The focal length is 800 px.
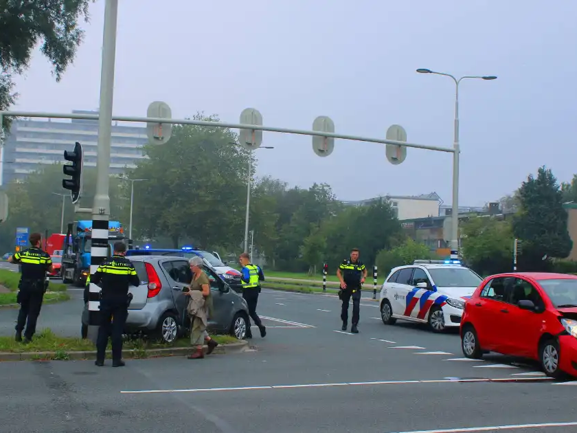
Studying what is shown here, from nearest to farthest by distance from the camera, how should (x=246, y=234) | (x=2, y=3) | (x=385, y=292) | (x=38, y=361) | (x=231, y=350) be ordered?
(x=38, y=361) → (x=231, y=350) → (x=385, y=292) → (x=2, y=3) → (x=246, y=234)

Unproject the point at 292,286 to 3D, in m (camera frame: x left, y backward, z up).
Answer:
(-0.24, -45.05, -3.92)

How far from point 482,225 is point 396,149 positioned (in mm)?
39201

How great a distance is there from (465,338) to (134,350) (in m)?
5.61

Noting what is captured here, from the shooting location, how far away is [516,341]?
40.6 feet

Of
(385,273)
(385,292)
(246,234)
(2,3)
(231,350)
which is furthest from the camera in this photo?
(385,273)

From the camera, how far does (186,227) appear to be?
237 ft

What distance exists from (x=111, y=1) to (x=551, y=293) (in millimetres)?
8650

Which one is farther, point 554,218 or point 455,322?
point 554,218

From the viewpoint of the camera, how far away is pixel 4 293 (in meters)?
28.9

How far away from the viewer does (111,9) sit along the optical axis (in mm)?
13688

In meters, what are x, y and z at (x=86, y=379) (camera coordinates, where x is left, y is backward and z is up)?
(2.62, -10.31, -2.12)

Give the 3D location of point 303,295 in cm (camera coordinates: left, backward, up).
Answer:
(-74, -3857, -378)

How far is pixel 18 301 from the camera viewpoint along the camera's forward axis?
42.8 feet

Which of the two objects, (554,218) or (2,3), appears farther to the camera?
(554,218)

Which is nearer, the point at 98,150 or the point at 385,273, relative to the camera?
the point at 98,150

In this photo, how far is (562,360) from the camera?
440 inches

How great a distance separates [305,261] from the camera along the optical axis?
235ft

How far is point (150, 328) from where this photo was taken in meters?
13.3

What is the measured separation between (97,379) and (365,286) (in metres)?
39.3

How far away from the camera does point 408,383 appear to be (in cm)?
1080

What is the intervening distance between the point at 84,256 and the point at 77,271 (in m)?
1.50

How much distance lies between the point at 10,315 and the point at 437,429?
15.7 meters
